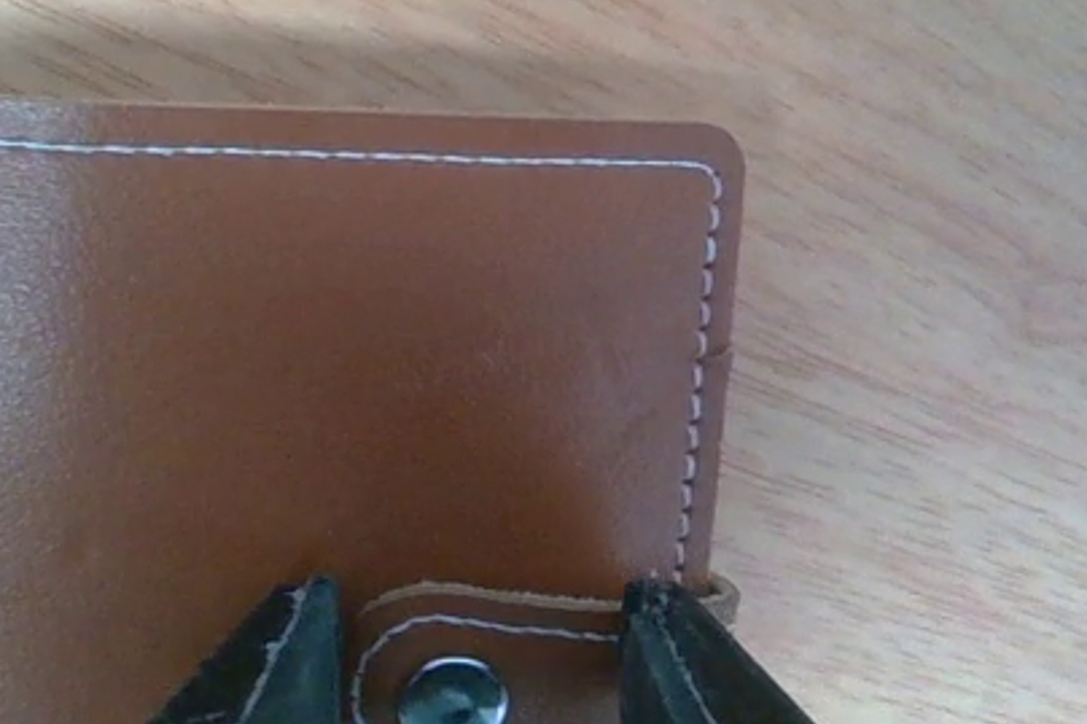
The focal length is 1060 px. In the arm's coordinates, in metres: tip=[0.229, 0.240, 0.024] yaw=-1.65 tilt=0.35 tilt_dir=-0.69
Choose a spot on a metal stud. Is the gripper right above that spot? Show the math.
Metal stud: pixel (453, 709)
Where the gripper would land: (478, 639)
Error right in the image ≈ -0.003 m
Error up in the image ≈ -0.004 m
Image right, in the arm's axes = (cos(yaw), sin(yaw)) = (cos(-1.65), sin(-1.65)) = (-0.079, -0.997)
Image up, in the arm's axes = (-sin(yaw), cos(yaw)) = (0.997, -0.079)
Move = error right × image right + error up × image up = -0.003 × (-0.079, -0.997) + (-0.004) × (0.997, -0.079) = (-0.004, 0.003) m
Target = tip + move = (0.229, 0.240) + (-0.004, 0.003) = (0.225, 0.243) m
Distance to move = √((-0.004)² + 0.003²) = 0.005 m
Lined up (within 0.02 m)? 0.005 < 0.02, so yes
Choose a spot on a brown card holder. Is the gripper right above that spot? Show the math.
Brown card holder: pixel (189, 359)
Where the gripper would land: (478, 639)
Error right in the image ≈ -0.023 m
Error up in the image ≈ 0.027 m
Image right, in the arm's axes = (cos(yaw), sin(yaw)) = (cos(-1.65), sin(-1.65)) = (-0.079, -0.997)
Image up, in the arm's axes = (-sin(yaw), cos(yaw)) = (0.997, -0.079)
Move = error right × image right + error up × image up = -0.023 × (-0.079, -0.997) + 0.027 × (0.997, -0.079) = (0.029, 0.021) m
Target = tip + move = (0.229, 0.240) + (0.029, 0.021) = (0.258, 0.261) m
Distance to move = √(0.029² + 0.021²) = 0.036 m
Lined up (within 0.02 m)? 0.036 ≥ 0.02, so no
